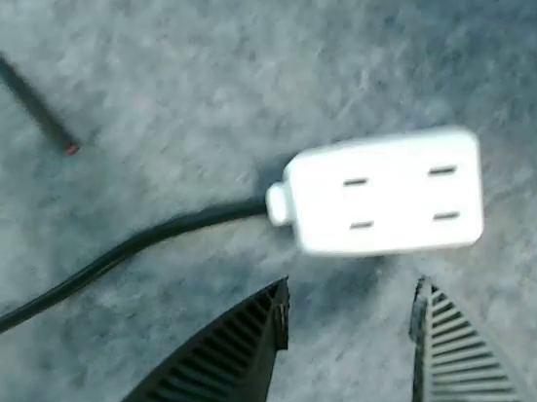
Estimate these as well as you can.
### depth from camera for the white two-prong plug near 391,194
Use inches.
5.6 inches

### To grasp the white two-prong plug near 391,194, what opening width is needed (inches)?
1.5 inches

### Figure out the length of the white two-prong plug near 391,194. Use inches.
2.7 inches

